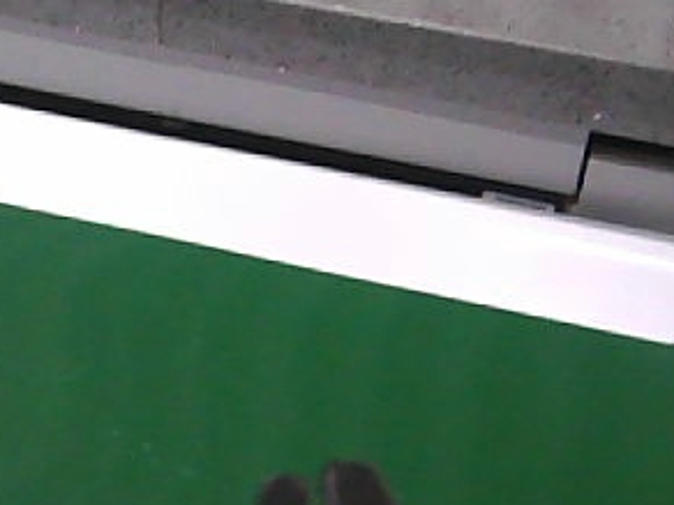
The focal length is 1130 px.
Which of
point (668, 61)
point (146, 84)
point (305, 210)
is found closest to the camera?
point (668, 61)

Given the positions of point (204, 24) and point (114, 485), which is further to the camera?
point (204, 24)

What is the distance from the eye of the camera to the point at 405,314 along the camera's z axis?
406mm

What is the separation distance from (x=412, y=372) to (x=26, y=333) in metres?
0.131

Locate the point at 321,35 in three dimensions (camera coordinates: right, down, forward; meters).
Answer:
(-0.008, -0.109, 0.571)

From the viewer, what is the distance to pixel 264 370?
376 mm

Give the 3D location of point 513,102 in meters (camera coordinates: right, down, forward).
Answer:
(0.087, -0.074, 0.564)

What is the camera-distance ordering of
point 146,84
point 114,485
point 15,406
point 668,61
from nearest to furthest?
point 114,485 → point 15,406 → point 668,61 → point 146,84

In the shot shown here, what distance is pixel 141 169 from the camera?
1.983 feet

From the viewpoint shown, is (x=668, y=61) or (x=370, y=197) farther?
(x=370, y=197)

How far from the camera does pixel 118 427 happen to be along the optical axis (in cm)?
34.9

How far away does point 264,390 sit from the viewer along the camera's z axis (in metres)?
0.368

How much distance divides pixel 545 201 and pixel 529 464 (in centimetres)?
27.9

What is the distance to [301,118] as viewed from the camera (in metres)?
0.614

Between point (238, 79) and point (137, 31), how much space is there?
5.9 cm

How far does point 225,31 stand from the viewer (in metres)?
0.583

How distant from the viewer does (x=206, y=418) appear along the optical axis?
0.355 meters

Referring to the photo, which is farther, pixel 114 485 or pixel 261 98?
pixel 261 98

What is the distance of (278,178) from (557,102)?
152 millimetres

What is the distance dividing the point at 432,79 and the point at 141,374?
26.1 centimetres

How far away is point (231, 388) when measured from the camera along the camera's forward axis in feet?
1.206

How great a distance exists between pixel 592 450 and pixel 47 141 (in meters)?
0.376

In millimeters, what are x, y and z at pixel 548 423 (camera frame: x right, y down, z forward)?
(68, 55, 366)
